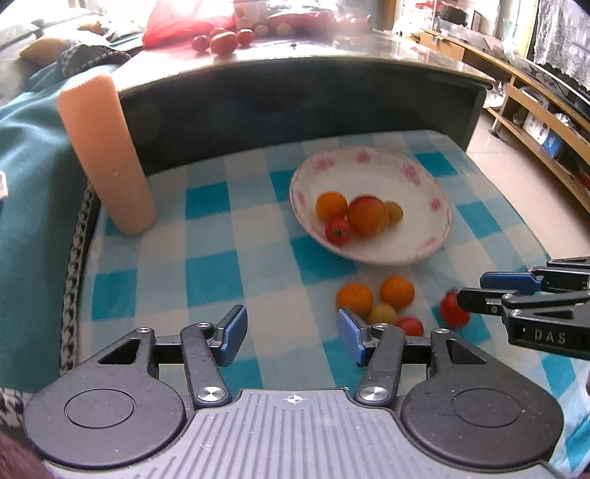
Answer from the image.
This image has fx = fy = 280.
When pixel (x=493, y=67) and pixel (x=423, y=378) are compared by camera distance, the farther is pixel (x=493, y=67).
Pixel (x=381, y=45) sits deeper in the scene than pixel (x=464, y=248), by 82 millimeters.
From the viewpoint of this photo, pixel (x=221, y=99) is 296 millimeters away.
